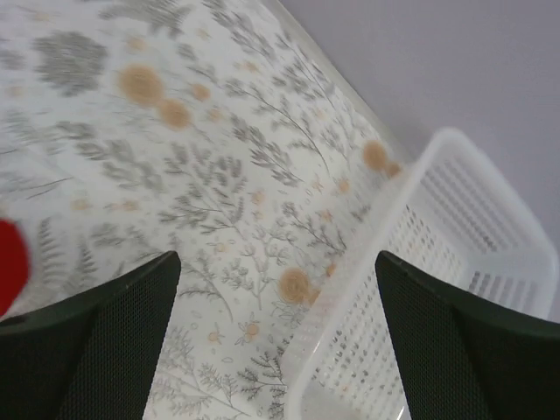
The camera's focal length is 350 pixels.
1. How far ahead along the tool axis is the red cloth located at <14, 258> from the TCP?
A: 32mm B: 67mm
B: 67mm
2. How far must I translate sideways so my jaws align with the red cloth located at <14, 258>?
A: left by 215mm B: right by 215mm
A: left by 215mm
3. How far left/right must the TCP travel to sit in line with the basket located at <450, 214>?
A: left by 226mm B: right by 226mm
B: right by 226mm
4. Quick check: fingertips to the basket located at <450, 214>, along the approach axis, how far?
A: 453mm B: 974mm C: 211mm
C: 211mm
